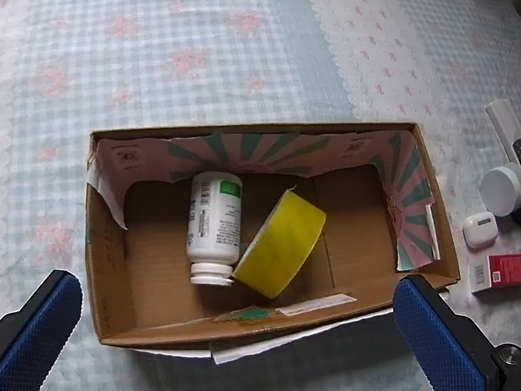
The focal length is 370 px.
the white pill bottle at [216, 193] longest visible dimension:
10.6cm
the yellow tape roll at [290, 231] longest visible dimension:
8.7cm
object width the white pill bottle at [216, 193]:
4.8cm
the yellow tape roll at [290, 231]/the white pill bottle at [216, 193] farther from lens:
the white pill bottle
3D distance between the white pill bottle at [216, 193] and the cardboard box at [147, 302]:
12.8cm
